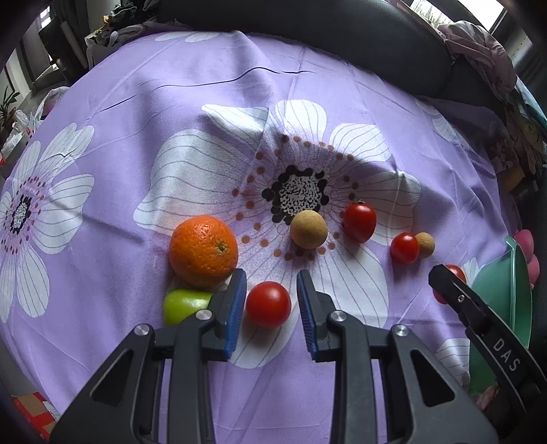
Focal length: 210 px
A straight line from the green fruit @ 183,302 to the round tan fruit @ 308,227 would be nine centimetres long.
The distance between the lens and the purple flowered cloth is fourteen centimetres.
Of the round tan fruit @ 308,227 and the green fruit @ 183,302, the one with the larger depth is the round tan fruit.
